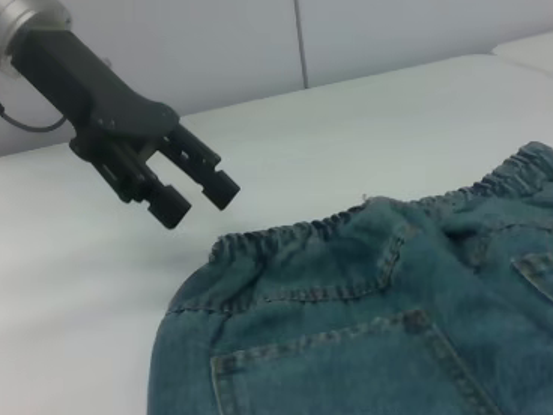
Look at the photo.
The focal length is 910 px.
(1) Range to point 486,375? Spell it out.
Solution: Forty-three centimetres
(2) What's the camera depth reading for point 344,349? Spell it out.
Solution: Forty-seven centimetres
(3) Between point 391,176 and point 493,23, what's the distance? Spell it out.
Solution: Thirty-six centimetres
(4) If you measured from the camera, would point 145,125 or point 0,217 be closer?
Solution: Point 145,125
(5) How far is point 172,17 from point 344,349? Spell it out.
Solution: Forty-eight centimetres
(6) Point 493,23 is how far from the camera? Spell it out.
Solution: Ninety-six centimetres
(7) Which sits further from the lens, point 391,176 or point 172,17?
Solution: Point 172,17
